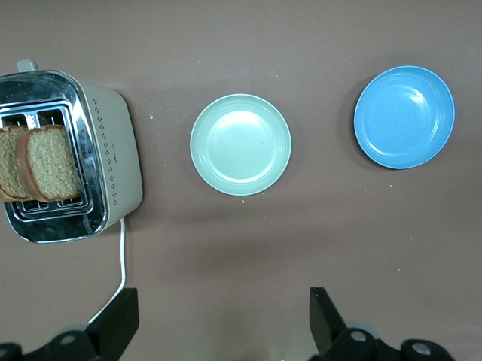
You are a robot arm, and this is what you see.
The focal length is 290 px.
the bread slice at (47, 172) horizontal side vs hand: left
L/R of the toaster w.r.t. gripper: left
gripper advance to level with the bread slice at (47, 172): 237 mm
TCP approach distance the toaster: 254 mm
